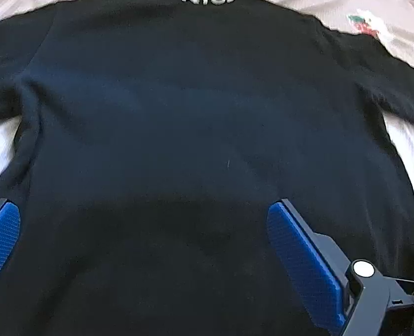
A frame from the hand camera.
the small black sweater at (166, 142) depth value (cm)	25.0
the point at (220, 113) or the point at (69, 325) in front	point at (69, 325)
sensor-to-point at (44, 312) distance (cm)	17.1
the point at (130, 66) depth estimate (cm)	28.4
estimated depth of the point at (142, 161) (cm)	23.4
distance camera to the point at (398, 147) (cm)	33.3
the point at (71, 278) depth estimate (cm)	18.5
